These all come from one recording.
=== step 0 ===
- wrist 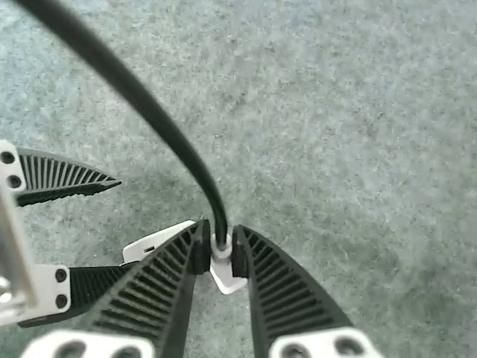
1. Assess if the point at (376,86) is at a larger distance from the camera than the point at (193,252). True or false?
True.
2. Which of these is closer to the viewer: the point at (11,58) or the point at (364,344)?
The point at (364,344).
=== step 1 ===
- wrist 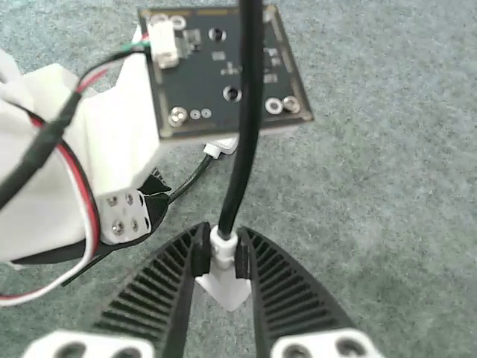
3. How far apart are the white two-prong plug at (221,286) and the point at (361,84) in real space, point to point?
21.9 centimetres.
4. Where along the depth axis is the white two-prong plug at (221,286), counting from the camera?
13.6 centimetres.
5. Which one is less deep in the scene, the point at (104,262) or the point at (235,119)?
The point at (235,119).
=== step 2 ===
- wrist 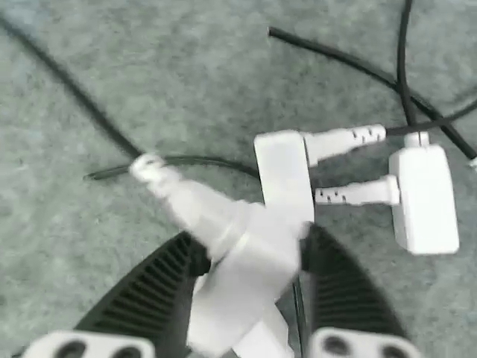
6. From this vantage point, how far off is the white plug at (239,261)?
11.5 centimetres.
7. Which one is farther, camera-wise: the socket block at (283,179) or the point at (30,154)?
The point at (30,154).
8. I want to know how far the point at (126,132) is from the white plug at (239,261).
10.4 centimetres.
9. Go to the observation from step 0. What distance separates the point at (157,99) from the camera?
26.8 centimetres.
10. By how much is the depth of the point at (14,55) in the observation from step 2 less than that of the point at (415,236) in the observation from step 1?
4.3 centimetres.
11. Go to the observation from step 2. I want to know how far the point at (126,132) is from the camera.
18.3 centimetres.
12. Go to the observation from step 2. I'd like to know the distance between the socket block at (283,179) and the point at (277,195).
0.7 centimetres.
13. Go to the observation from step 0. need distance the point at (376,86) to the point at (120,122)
19.4 centimetres.
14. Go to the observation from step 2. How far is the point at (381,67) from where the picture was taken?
17.2 centimetres.
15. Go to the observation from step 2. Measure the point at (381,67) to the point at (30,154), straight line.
19.4 centimetres.
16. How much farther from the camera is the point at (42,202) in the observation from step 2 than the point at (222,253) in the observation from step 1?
6.4 centimetres.
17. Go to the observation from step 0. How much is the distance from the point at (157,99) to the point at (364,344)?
23.5 centimetres.
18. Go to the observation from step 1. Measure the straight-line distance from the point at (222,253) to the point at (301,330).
4.9 centimetres.
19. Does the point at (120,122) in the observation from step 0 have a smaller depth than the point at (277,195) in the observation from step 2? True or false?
False.
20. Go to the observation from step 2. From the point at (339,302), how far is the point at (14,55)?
20.7 centimetres.
